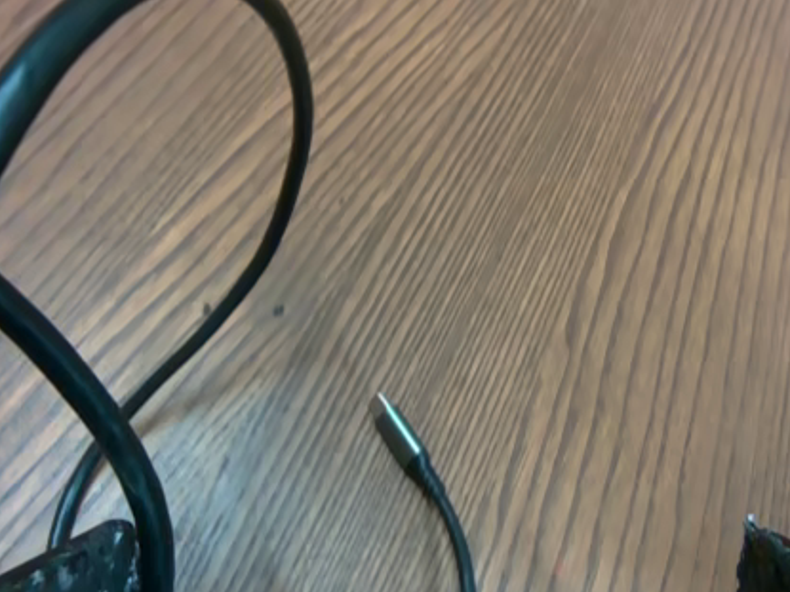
Q: In this wrist-cam shot, is the metal-tipped plug on the left or the right side of the fingers?
A: left
Q: Approach-axis distance from fingertips to the metal-tipped plug, please. Round it. Write numbers in words.
A: twelve centimetres
